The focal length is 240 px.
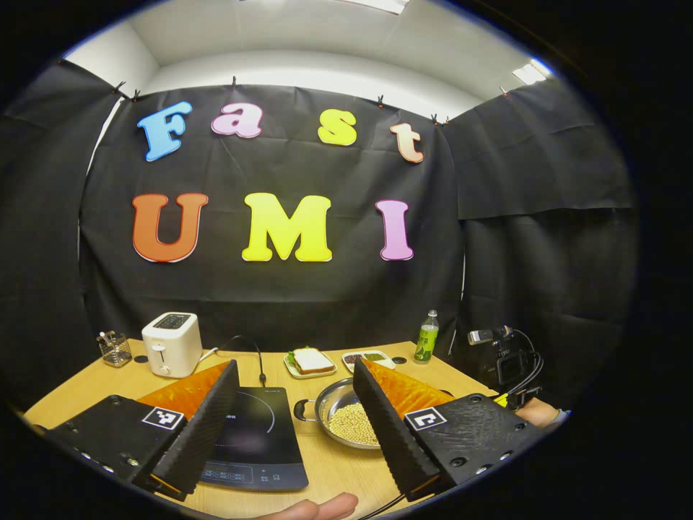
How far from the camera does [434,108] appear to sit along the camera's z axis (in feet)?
3.778

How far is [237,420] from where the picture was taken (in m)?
0.284

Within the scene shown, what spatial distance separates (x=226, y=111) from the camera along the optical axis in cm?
73.4

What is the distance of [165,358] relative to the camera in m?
0.379

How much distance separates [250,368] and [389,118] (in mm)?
1418

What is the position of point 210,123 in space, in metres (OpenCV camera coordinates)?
(-0.553, -0.697, 0.711)

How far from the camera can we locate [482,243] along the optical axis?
3.198 ft

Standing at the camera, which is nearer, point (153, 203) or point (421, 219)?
point (153, 203)

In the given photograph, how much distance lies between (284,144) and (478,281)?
3.656ft

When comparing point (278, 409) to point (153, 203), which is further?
point (153, 203)

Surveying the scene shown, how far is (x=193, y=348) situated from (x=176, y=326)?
9.7 cm

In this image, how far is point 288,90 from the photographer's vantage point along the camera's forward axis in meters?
0.866

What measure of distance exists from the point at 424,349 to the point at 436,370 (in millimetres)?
89

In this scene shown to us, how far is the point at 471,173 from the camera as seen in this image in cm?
103.1

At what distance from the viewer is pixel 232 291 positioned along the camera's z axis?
0.746 m

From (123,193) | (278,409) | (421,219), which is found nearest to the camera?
(278,409)

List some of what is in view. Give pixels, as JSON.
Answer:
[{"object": "cooktop", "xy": [258, 440]}]

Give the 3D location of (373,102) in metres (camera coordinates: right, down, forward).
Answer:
(0.208, -0.997, 1.011)
